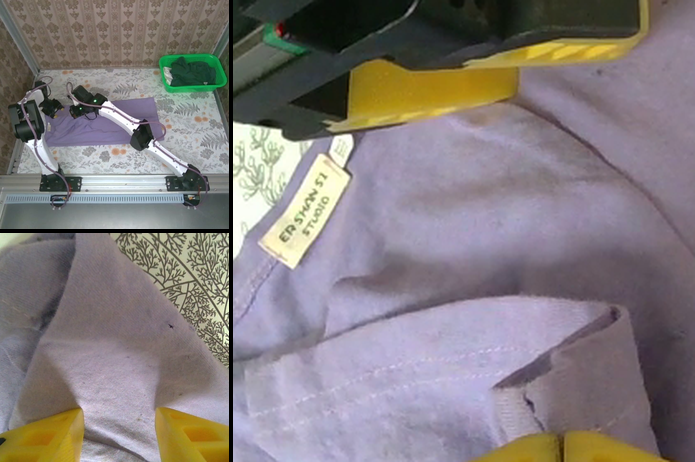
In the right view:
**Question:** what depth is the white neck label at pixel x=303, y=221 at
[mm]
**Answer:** 234 millimeters

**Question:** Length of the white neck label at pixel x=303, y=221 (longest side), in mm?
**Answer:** 42 millimeters

